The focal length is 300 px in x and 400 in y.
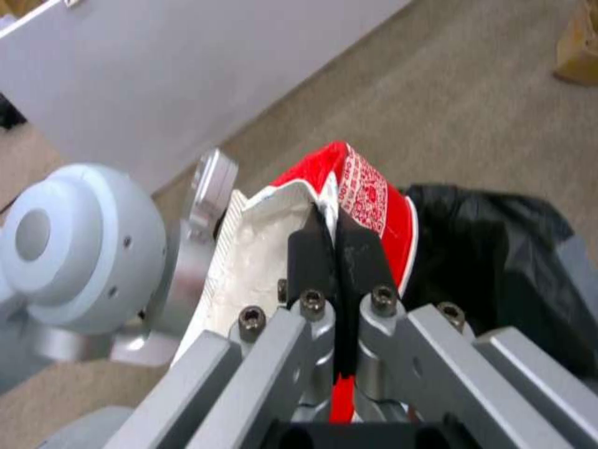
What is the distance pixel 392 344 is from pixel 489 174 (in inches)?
27.90

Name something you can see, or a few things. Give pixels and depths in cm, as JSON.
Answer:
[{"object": "red packet", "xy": [371, 199], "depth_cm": 14.9}, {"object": "white slipper", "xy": [250, 275], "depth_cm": 14.2}]

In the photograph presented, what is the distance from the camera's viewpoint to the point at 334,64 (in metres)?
0.960

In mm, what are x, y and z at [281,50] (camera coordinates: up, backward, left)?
(372, -851, 50)

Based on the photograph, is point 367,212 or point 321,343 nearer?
point 321,343

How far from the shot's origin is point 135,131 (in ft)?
2.528

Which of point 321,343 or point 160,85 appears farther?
point 160,85

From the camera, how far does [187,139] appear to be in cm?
85.2

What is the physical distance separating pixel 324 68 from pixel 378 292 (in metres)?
0.945

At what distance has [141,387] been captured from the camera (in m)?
0.651

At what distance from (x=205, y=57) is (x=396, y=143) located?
509 millimetres

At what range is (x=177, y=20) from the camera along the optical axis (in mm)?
685

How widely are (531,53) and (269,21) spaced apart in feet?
2.251

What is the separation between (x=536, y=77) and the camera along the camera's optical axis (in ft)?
2.442

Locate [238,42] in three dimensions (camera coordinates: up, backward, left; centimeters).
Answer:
(35.7, -78.0, 15.7)

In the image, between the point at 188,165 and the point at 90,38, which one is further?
the point at 188,165

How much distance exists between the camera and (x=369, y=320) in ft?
0.283

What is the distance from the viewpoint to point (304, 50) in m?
0.884
